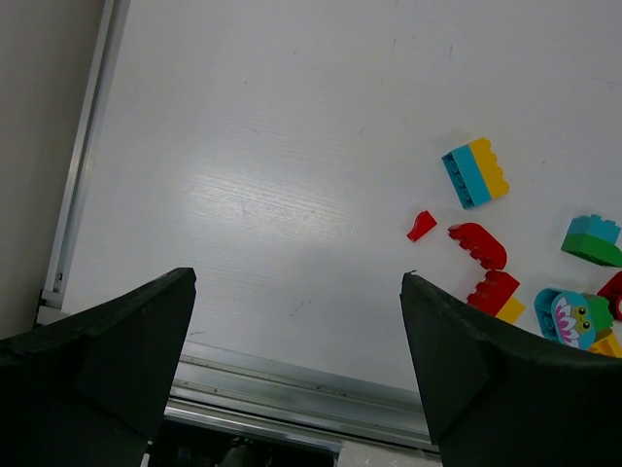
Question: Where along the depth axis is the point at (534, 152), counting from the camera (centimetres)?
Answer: 42.2 centimeters

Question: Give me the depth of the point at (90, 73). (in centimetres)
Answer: 44.4 centimeters

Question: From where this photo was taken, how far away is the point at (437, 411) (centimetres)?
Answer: 10.6 centimeters

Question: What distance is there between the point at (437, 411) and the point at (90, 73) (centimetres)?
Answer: 50.9 centimeters

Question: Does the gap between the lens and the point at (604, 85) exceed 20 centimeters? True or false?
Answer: true

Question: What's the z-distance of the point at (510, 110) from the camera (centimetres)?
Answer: 42.3 centimeters

